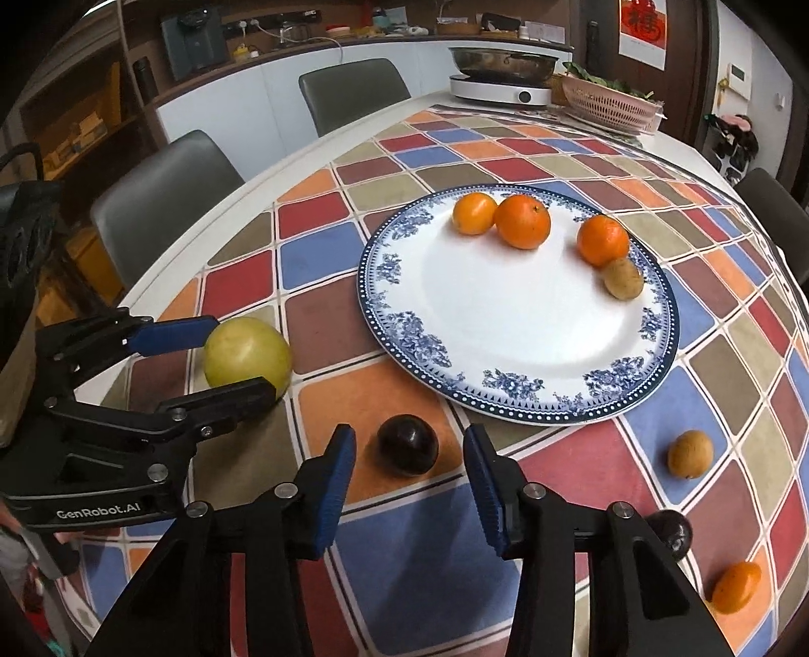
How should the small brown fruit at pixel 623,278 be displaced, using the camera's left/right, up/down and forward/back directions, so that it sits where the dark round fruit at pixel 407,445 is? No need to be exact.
Left: 135 millimetres, then down: 82 millimetres, then back: 41 millimetres.
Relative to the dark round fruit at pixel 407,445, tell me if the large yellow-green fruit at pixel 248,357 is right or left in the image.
Left.
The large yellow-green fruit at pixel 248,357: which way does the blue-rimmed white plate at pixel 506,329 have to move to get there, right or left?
Left.
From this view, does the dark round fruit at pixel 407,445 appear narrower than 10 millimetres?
No.
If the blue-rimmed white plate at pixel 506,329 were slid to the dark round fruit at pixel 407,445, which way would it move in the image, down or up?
Down.
